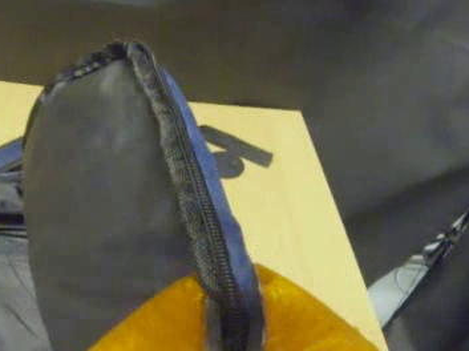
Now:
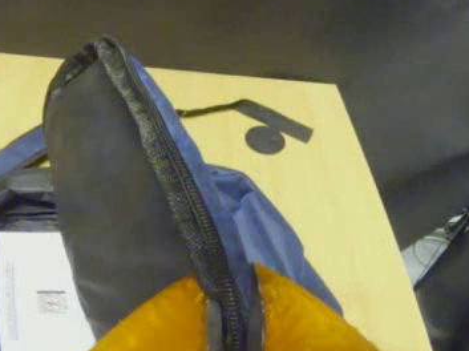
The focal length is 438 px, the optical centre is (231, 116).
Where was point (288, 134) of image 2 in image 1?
[248, 159]
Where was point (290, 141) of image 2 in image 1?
[249, 166]
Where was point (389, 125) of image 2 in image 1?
[355, 150]
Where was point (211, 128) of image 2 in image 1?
hidden
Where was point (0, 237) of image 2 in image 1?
out of view
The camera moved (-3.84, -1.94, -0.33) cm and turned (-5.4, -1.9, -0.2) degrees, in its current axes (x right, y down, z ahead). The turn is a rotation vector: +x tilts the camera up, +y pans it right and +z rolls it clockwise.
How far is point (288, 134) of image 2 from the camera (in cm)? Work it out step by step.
Same point in image 1: (248, 159)
Lens distortion: too large to triangulate
Depth ~ 62.7 cm
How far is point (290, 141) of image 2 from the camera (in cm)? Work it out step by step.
Same point in image 1: (249, 166)
Lens distortion: too large to triangulate
Depth ~ 61.6 cm
